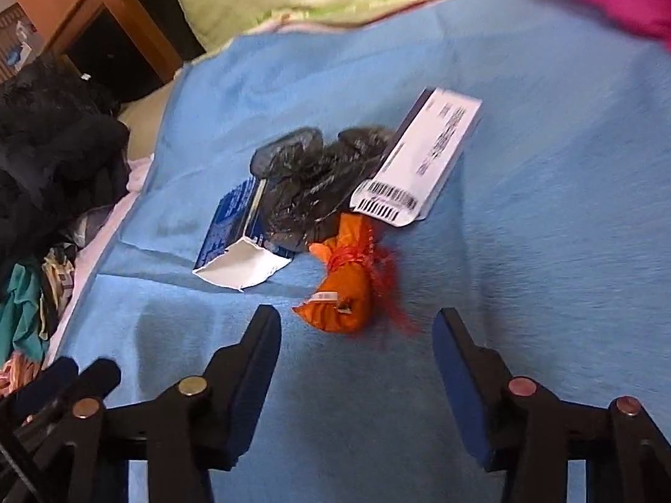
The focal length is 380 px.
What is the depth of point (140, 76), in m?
0.902
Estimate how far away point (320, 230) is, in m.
0.236
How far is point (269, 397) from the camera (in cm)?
20.1
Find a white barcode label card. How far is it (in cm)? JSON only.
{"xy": [399, 194], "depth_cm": 21.4}
